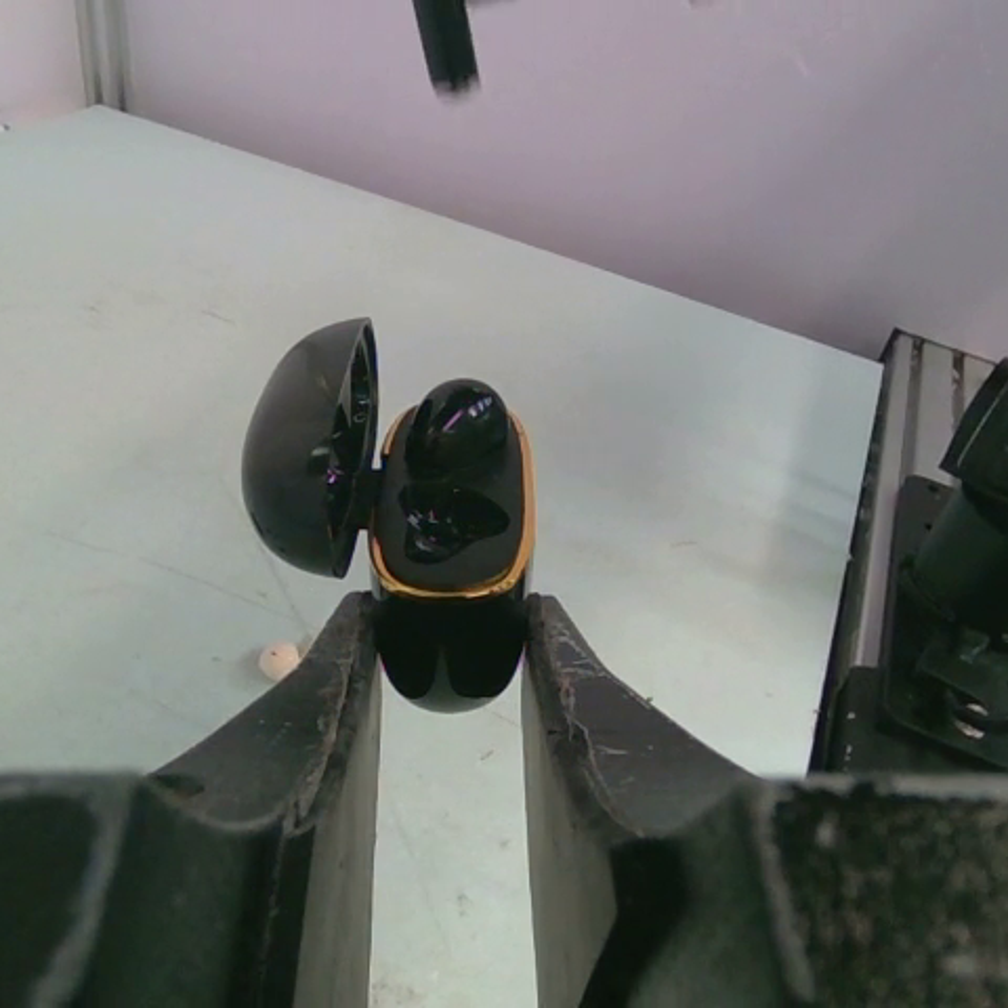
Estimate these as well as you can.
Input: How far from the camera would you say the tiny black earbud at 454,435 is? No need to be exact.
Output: 128 mm.
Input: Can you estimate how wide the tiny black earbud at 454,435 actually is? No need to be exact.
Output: 14 mm.
